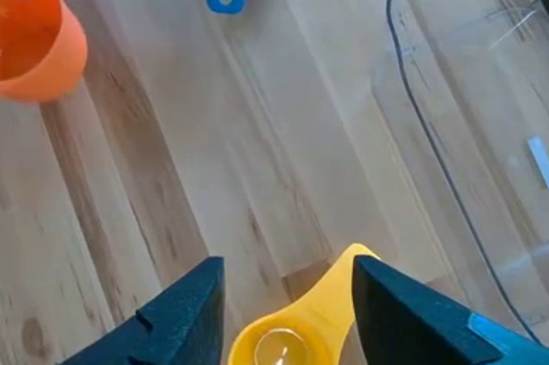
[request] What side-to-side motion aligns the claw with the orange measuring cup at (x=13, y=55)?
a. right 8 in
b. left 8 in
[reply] b
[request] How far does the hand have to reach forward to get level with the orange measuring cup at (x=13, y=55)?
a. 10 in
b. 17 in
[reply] a
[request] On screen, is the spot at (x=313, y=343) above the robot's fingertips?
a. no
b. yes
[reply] a
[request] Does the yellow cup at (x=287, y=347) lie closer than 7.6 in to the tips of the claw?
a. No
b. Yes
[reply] a
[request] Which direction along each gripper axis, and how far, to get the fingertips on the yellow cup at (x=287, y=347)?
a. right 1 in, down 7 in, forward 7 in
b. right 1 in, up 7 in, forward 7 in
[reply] a
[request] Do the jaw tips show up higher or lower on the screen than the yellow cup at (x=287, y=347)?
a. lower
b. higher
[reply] b
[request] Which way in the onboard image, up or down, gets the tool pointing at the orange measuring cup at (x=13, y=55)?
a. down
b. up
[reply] b
